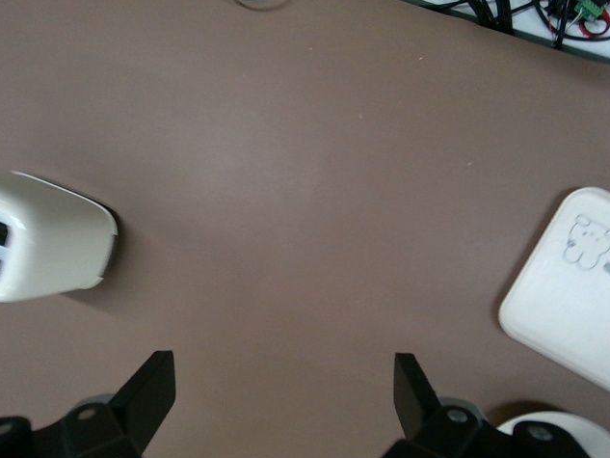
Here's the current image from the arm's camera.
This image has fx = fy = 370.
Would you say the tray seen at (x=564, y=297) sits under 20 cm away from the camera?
No.

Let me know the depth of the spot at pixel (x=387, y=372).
52.5 cm.

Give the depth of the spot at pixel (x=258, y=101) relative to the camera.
54.8 cm.

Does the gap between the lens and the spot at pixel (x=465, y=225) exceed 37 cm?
Yes.

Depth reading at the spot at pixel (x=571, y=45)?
49.0 cm.

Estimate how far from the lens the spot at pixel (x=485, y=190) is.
50.6 cm.

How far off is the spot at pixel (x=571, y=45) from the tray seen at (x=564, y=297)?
33.3 cm.

